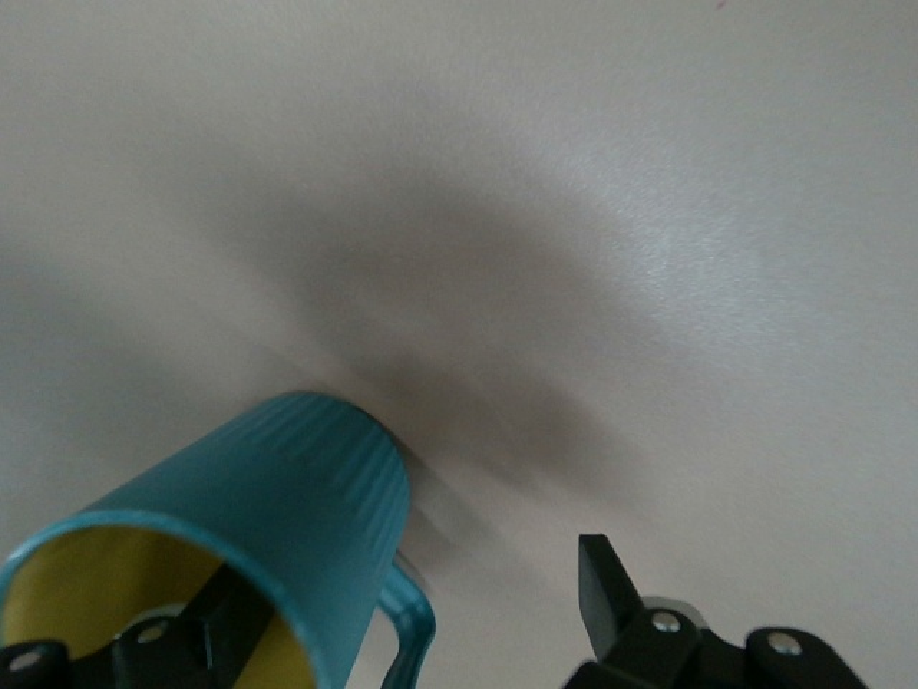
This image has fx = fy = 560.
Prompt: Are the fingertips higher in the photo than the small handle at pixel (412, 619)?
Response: Yes.

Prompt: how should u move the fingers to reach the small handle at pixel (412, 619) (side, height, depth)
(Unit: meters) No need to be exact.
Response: 0.01 m left, 0.05 m down and 0.04 m forward in the hand's frame.

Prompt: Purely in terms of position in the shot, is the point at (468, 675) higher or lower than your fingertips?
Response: In the shot, the point at (468, 675) appears lower than the fingertips.

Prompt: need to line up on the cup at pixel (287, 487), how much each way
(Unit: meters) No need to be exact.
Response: Jog 0.03 m left and 0.03 m up.

